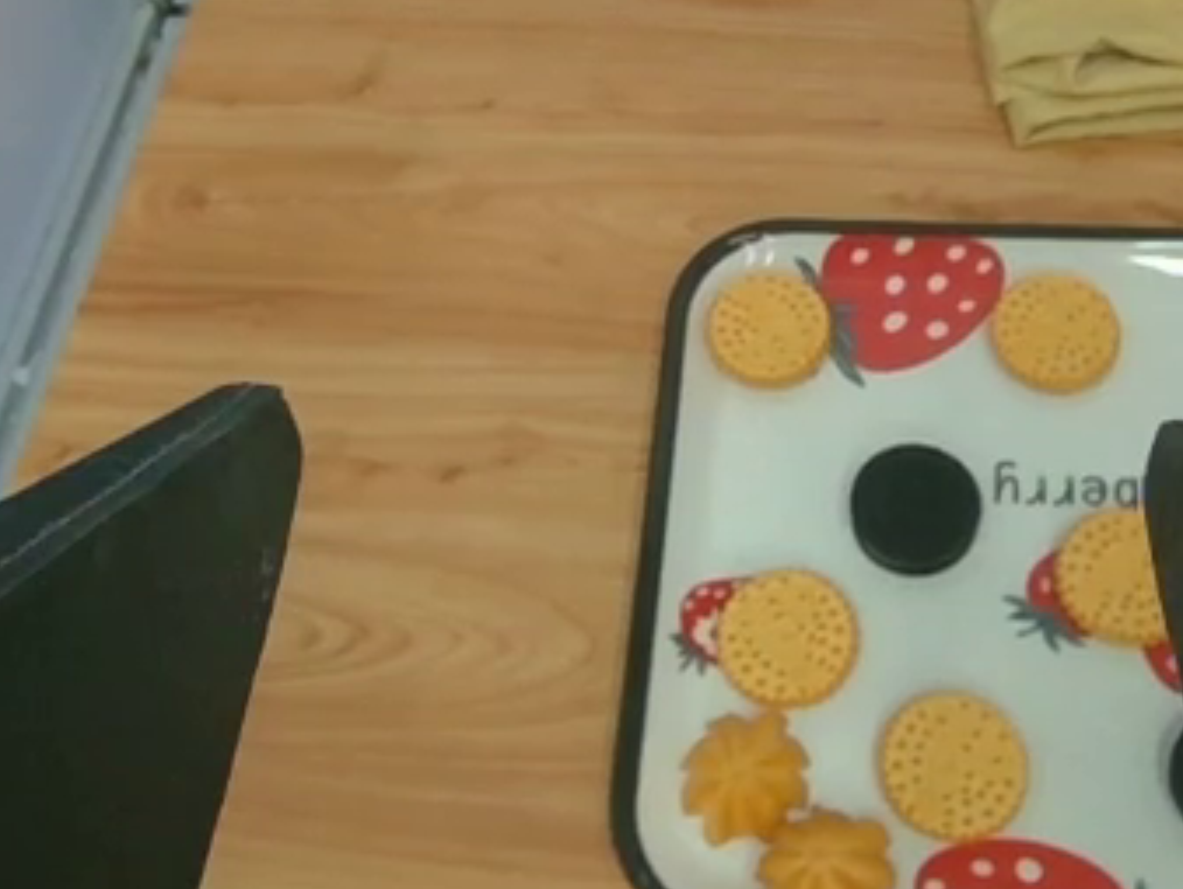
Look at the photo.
Would the golden cookie at x=953, y=757 sit on the left once the photo is rotated through 180 degrees?
Answer:
Yes
If a printed copy of the photo were rotated by 180 degrees twice, where would the strawberry tray at x=1076, y=880 be, right or left?
Answer:
Right
If this photo were rotated 360 degrees, which side would the black cookie at x=911, y=488 be on, left or right?
Answer:
Right
